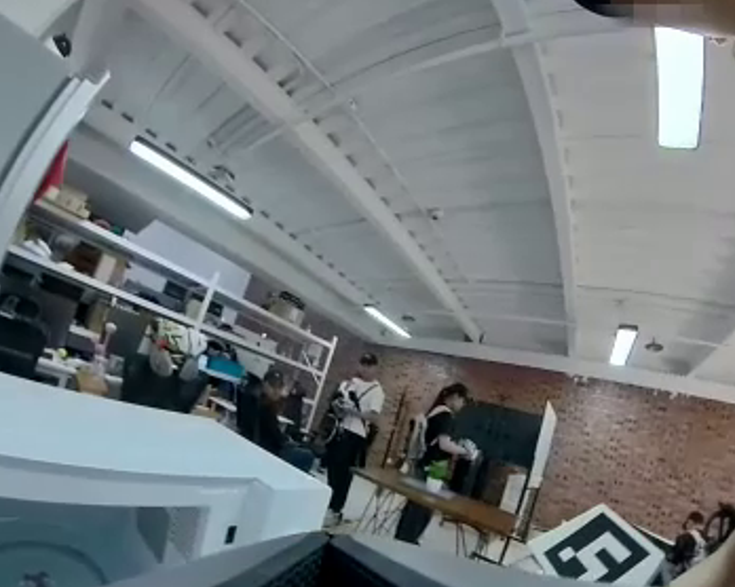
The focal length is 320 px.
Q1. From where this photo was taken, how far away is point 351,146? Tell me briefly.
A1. Point 351,146 has a depth from the camera of 246 centimeters.

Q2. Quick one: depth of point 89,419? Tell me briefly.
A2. The distance between the lens and point 89,419 is 27 centimeters.

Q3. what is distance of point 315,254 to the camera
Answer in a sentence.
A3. Relative to the camera, point 315,254 sits at a depth of 438 centimeters.

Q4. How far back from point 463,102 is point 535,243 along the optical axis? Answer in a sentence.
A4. Along the depth axis, point 535,243 lies beyond point 463,102 by 92 centimeters.

